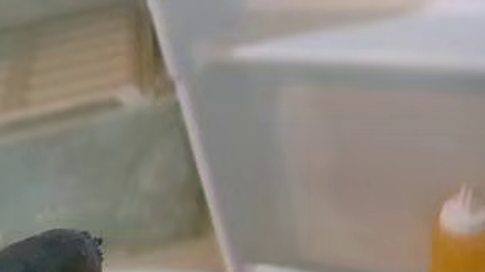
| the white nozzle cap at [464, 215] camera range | 536 mm. |
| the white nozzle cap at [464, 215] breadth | 37 mm. |
